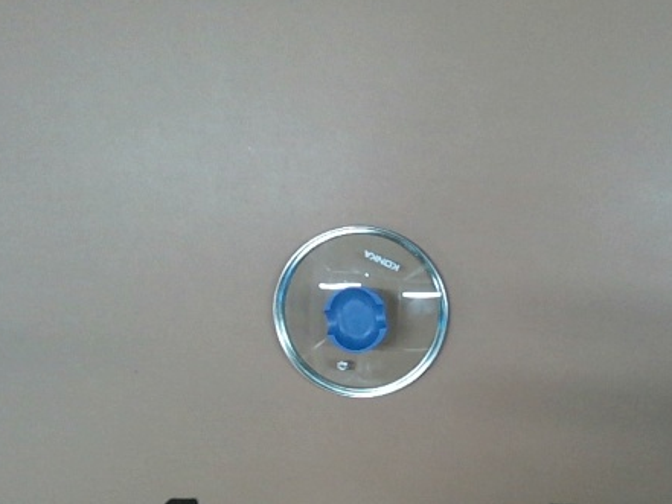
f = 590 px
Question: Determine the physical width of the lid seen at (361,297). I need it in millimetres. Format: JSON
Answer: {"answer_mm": 172}

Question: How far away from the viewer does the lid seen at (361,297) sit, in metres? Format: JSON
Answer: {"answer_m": 0.534}

